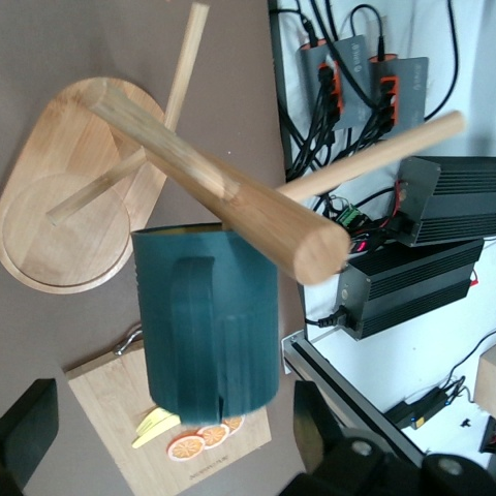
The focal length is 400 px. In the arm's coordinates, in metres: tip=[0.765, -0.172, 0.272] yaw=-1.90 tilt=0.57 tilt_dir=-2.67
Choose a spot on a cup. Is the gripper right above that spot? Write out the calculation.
Cup: pixel (208, 331)
Spot straight below the gripper: (68, 201)
Offset right in the picture ≈ 0.027 m
Offset up in the picture ≈ 0.011 m (as if seen from straight overhead; perspective puts the point's pixel below the landing spot)
Picture right, in the arm's axes = (cos(yaw), sin(yaw)) = (cos(-1.90), sin(-1.90)) = (-0.323, -0.946)
Picture up, in the arm's axes = (-sin(yaw), cos(yaw)) = (0.946, -0.323)
Move = offset right × picture right + offset up × picture up = 0.027 × (-0.323, -0.946) + 0.011 × (0.946, -0.323) = (0.002, -0.029) m
Goal = tip + move = (0.765, -0.172) + (0.002, -0.029) = (0.767, -0.201) m
Length of the move = √(0.002² + (-0.029)²) = 0.029 m
Lined up (within 0.02 m)? 0.029 ≥ 0.02, so no
